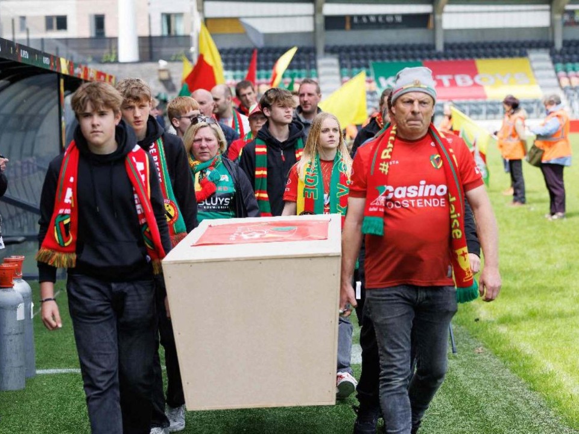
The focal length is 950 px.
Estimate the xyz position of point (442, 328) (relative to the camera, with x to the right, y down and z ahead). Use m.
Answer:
(0.70, 0.51, 4.35)

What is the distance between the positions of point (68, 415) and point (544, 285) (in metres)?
5.80

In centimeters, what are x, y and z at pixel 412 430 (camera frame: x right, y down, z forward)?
(61, 106, 471)

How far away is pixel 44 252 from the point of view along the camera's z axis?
13.4 ft

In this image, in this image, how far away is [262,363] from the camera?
3.82 metres

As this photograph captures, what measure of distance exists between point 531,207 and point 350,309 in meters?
12.7

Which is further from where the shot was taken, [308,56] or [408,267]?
[308,56]

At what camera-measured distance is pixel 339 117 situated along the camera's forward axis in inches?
452

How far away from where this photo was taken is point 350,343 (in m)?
5.81

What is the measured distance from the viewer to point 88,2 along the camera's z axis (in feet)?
150

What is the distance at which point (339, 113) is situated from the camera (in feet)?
37.8

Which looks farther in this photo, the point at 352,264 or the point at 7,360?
the point at 7,360

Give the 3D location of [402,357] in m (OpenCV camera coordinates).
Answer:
(0.50, 0.63, 4.25)

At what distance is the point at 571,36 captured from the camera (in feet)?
176

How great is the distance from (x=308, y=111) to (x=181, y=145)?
98.9 inches

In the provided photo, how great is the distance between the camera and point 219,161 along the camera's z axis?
5602mm

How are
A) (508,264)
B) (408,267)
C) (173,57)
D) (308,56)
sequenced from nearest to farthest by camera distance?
1. (408,267)
2. (508,264)
3. (173,57)
4. (308,56)

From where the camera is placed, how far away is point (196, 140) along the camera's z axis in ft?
18.3

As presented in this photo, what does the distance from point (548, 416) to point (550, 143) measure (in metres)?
9.52

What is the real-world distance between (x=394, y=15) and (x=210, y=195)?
1877 inches

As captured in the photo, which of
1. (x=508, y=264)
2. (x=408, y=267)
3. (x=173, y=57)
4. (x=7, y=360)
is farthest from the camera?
(x=173, y=57)

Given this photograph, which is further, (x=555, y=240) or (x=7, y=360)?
(x=555, y=240)

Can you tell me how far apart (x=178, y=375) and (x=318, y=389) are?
155 cm
